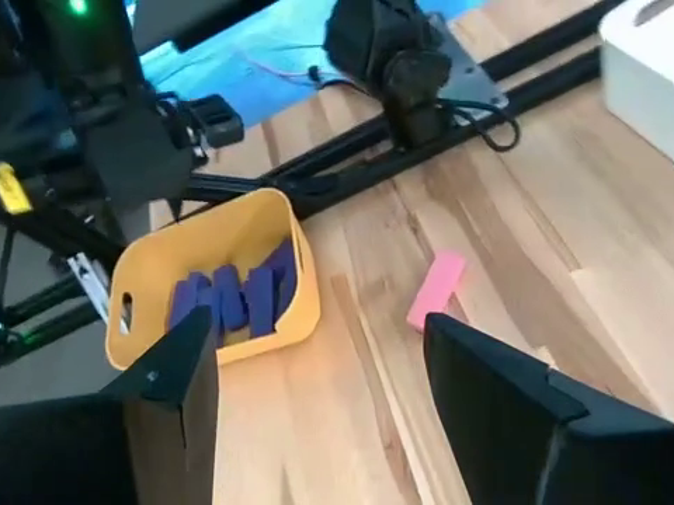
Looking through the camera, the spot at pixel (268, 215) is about 18 in away.
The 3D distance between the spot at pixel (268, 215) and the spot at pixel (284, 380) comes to 6 in.
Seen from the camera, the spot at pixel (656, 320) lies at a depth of 14 in.
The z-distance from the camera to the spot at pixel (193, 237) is 19 in.
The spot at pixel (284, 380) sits 17 in from the camera.
